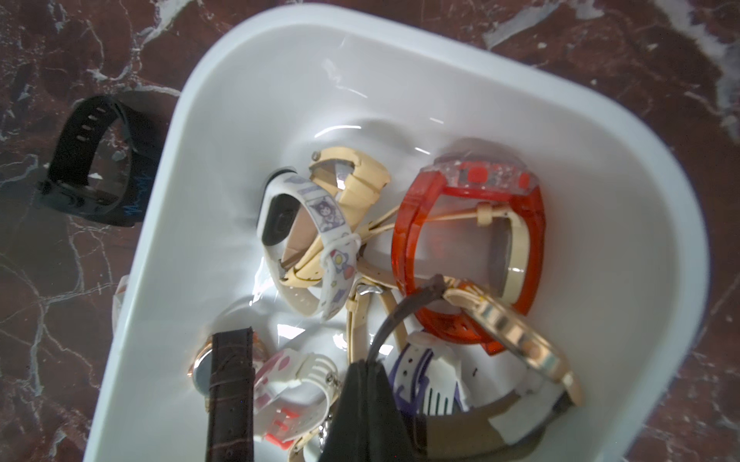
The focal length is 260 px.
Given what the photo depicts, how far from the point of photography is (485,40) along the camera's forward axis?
0.127m

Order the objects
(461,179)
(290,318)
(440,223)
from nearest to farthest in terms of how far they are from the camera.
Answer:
(461,179)
(440,223)
(290,318)

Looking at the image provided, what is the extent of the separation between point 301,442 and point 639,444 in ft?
0.551

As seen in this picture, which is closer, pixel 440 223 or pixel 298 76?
pixel 298 76

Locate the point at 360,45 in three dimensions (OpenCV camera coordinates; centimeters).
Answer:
(-0.1, -5.7, 8.7)

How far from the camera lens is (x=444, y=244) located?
13.5 centimetres

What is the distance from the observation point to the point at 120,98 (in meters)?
0.183

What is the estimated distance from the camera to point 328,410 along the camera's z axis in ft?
0.462

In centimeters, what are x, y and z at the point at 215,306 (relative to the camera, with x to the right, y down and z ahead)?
(-8.9, 4.4, 15.7)

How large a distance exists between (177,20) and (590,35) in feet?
0.765

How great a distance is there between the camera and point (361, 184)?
119 millimetres

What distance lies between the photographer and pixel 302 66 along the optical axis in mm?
105

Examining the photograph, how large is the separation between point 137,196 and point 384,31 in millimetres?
168

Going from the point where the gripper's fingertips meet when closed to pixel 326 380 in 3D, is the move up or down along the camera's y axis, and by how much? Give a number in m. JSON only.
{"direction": "down", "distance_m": 0.027}

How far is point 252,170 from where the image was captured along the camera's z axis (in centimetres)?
14.0

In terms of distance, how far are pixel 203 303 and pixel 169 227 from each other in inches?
2.09

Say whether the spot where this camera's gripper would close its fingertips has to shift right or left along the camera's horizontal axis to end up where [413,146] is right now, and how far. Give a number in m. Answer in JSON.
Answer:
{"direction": "right", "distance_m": 0.025}

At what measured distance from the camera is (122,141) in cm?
18.6

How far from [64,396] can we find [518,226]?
1.175 feet

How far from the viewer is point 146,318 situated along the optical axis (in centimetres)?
12.6

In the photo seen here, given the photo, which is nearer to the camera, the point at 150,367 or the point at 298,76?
the point at 298,76

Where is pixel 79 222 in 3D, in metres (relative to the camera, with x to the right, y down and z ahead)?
(-0.218, -0.003, 0.200)

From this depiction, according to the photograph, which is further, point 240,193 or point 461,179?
point 240,193

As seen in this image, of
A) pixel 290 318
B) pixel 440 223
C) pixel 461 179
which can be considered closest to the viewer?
pixel 461 179

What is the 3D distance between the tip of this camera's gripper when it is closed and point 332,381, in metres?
0.056

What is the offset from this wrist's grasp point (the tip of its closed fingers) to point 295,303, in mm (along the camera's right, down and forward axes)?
(-36, -13, 42)

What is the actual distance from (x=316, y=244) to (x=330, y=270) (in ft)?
0.044
